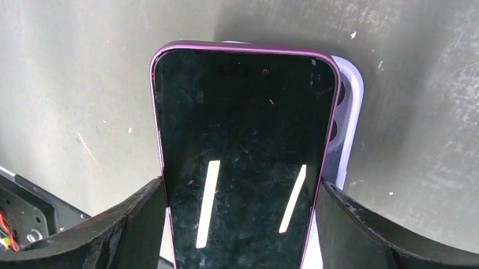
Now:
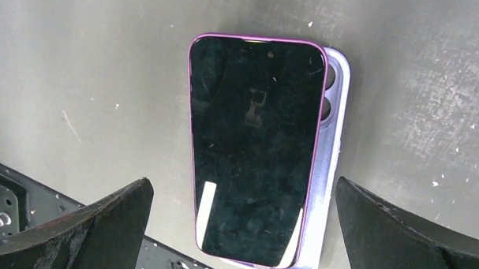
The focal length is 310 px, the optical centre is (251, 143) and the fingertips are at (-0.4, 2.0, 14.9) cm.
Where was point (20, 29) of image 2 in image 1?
[28, 47]
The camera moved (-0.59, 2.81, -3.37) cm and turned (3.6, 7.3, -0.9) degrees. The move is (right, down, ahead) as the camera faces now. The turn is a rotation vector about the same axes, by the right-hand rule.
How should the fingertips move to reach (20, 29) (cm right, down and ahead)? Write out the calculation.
Match in image 1: (28, 47)
Lens distortion: small
With the camera's turn undone = (28, 47) rotated by (-3.6, -7.3, 0.9) degrees = (-32, 55)
Shift in x = -32 - 20 = -52 px
Pixels from centre = -32 - 251 = -283 px
Depth = (focal length * move right - pixels from centre * move ahead) / shift = (310 * (-0.59) - (-283) * (-3.37)) / (-52) = (-182.9 - 953.71) / (-52) = -1136.61 / (-52) = 21.9 cm
Right of the camera ≈ -16.5 cm
Down from the camera ≈ -8.2 cm
From the fingertips = (right, down, depth) - fingertips = (-16.5, -8.2, 21.9) - (-0.4, 2.0, 14.9) = (-16.1, -10.2, 7.0) cm
If I closed now, would that point be between the fingertips? no
